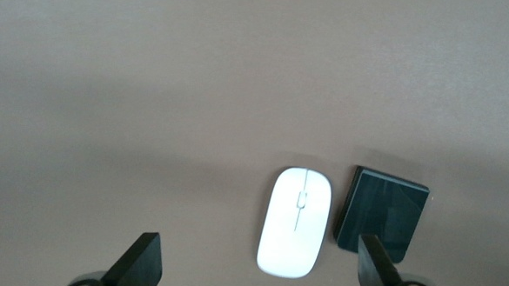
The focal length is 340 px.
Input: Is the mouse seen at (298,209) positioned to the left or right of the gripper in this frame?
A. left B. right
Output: B.
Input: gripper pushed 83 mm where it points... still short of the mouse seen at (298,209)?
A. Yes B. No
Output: A.
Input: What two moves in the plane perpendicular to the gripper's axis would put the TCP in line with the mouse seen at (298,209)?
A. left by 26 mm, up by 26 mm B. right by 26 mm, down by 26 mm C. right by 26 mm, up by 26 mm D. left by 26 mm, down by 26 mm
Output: B.
